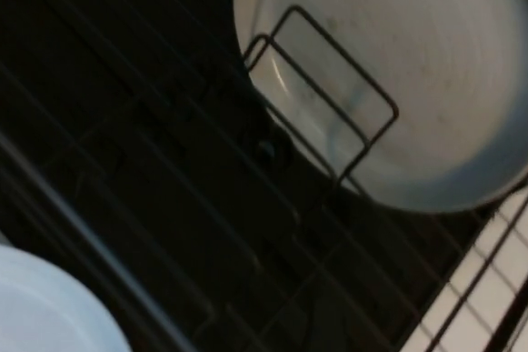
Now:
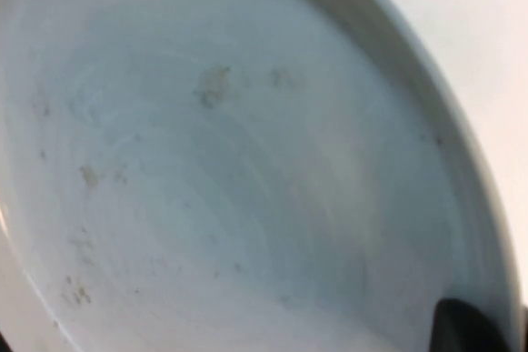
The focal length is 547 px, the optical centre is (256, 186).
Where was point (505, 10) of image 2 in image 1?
out of view
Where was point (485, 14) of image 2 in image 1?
out of view
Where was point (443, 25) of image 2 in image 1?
out of view
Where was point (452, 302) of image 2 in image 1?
on the gripper
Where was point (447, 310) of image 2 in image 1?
on the gripper
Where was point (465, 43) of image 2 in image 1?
out of view
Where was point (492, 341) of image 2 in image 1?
on the gripper
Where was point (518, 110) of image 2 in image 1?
out of view
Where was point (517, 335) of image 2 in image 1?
on the gripper
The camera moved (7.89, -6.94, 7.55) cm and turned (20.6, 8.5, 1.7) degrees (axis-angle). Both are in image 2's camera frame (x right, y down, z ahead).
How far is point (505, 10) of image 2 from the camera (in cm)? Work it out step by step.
Match in image 1: out of view, so can't triangulate
Depth by eye ≈ 20.1 cm
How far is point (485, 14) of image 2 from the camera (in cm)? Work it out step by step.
Match in image 1: out of view, so can't triangulate
Depth by eye ≈ 20.3 cm
